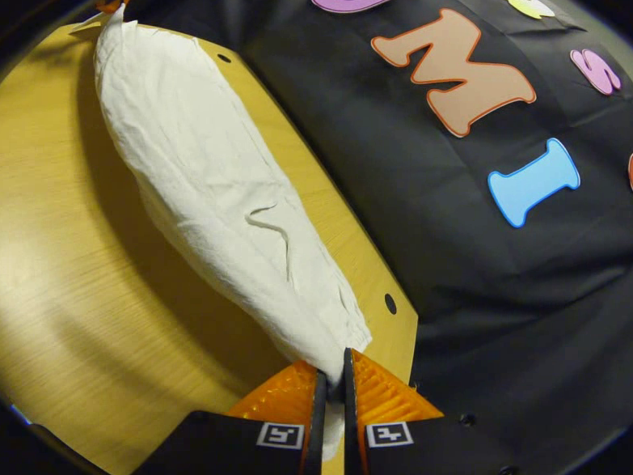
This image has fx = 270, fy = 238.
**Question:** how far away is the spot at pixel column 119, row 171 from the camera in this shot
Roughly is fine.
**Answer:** ~18 cm.

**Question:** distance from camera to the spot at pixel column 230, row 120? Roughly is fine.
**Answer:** ~42 cm.

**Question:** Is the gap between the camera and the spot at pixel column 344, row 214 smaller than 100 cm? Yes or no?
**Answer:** Yes.

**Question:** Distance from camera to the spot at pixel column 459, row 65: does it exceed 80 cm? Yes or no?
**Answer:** No.

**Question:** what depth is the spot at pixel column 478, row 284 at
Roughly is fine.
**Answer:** ~59 cm.

